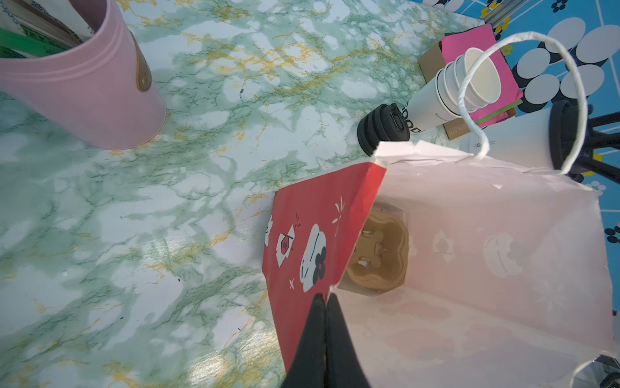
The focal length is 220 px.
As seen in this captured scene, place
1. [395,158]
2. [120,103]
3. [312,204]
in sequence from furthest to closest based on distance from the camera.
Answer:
[120,103], [312,204], [395,158]

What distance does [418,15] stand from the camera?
57.1cm

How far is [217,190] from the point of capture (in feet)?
1.013

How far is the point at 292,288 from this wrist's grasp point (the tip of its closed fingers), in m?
0.050

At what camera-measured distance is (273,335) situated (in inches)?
11.83

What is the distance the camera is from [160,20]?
322 mm

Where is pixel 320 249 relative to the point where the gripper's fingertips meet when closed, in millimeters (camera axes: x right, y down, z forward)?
(-1, -16, 23)

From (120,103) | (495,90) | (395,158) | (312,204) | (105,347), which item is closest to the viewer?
(395,158)

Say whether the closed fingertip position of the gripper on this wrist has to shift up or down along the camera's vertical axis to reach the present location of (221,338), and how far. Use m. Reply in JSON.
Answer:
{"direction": "down", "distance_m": 0.139}

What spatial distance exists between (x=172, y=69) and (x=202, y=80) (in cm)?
4.0

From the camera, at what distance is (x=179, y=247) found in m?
0.279

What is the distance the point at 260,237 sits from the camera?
0.319 m

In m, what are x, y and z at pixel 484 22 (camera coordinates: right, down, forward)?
(0.539, -0.493, 0.727)

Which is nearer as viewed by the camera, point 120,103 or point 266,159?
point 120,103

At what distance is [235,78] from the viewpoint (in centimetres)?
35.0

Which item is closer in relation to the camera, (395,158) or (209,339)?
(395,158)

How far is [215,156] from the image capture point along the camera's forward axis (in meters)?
0.317

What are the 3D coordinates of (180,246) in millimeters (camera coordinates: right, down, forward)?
(-186, 80, 280)

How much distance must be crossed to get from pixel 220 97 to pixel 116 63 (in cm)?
15.6

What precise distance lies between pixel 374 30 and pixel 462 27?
0.348m

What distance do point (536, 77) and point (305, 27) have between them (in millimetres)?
720

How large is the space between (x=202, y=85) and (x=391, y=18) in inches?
18.07

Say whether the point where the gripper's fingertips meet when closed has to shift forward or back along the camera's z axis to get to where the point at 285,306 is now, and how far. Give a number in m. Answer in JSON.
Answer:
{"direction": "forward", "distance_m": 0.045}

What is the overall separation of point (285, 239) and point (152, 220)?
20.1 centimetres

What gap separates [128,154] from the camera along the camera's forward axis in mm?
277

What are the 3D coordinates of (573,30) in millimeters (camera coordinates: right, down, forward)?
(670, -373, 578)

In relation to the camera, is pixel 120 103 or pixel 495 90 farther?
pixel 495 90
